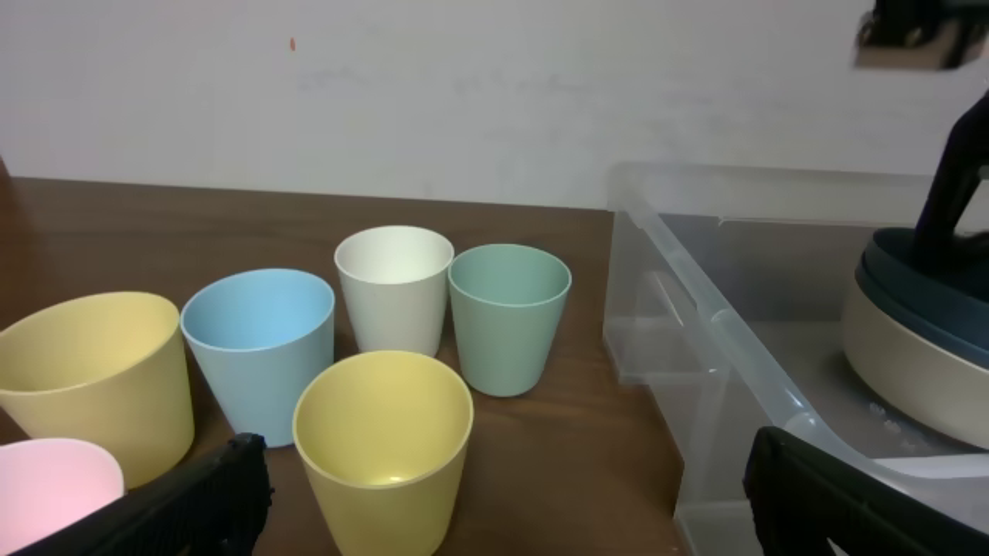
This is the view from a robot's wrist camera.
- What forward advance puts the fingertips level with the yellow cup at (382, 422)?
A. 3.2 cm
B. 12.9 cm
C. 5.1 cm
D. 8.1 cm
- B. 12.9 cm
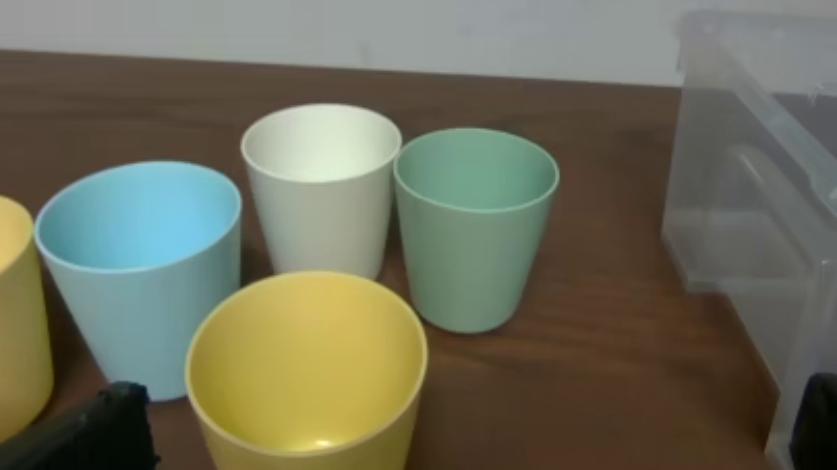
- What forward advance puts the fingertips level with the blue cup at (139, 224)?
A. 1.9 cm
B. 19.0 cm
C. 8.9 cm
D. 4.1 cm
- B. 19.0 cm
